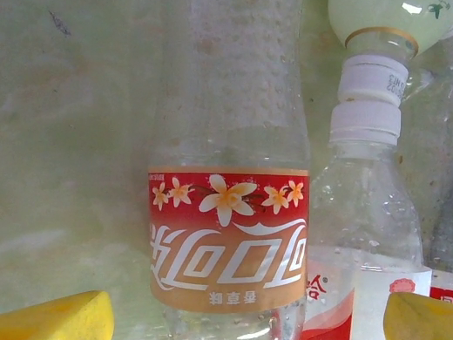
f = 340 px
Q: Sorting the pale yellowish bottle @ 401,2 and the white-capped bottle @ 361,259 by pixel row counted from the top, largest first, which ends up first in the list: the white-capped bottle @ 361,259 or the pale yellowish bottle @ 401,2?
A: The white-capped bottle.
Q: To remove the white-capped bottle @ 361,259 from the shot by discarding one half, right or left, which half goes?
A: Right.
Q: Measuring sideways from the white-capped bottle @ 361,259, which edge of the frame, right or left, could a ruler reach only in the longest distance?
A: Left.
